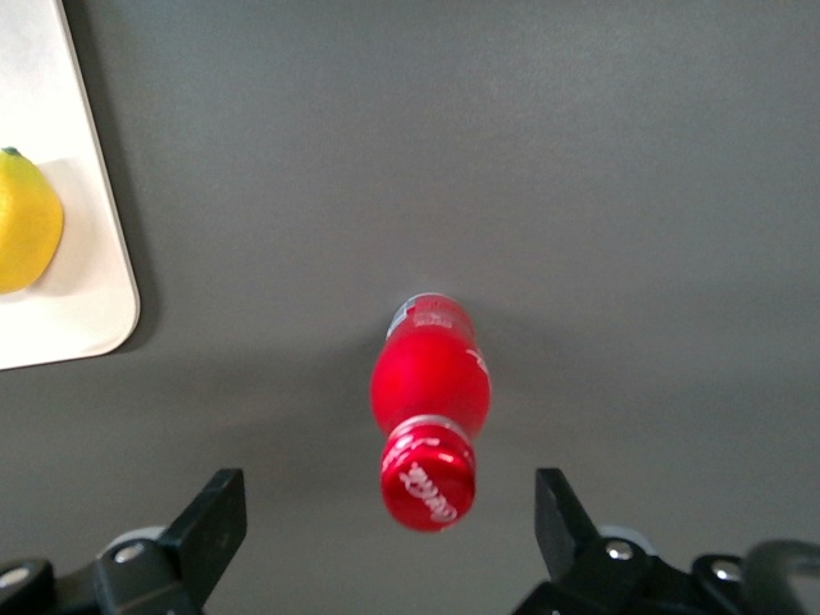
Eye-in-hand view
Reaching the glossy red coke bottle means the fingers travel 15 mm to the right, 24 mm up and 26 mm forward.
